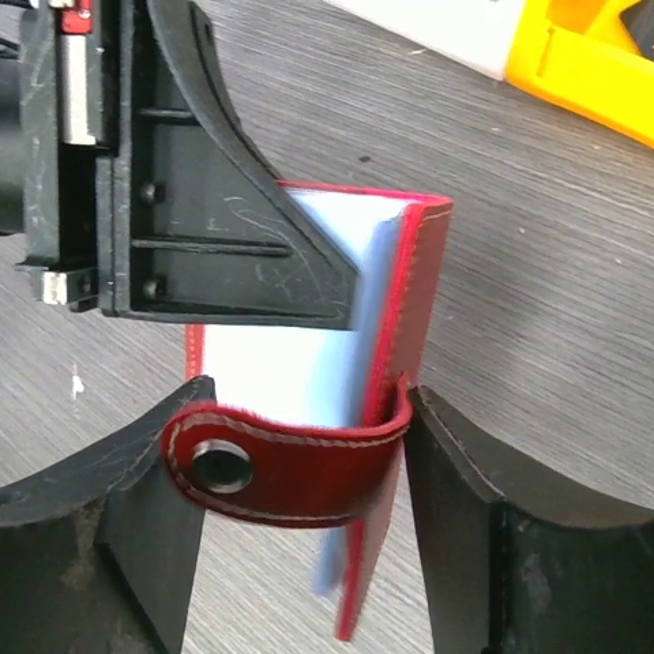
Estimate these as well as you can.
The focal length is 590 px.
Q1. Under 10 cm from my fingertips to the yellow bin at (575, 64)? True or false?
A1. false

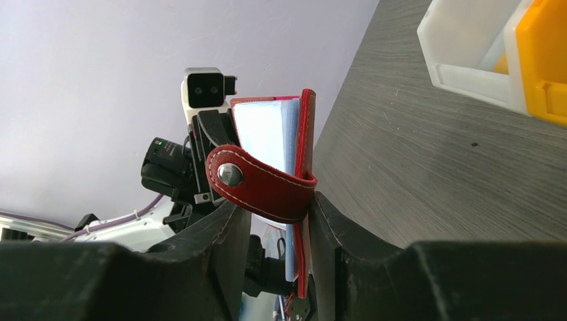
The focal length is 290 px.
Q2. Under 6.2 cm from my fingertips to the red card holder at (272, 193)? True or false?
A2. true

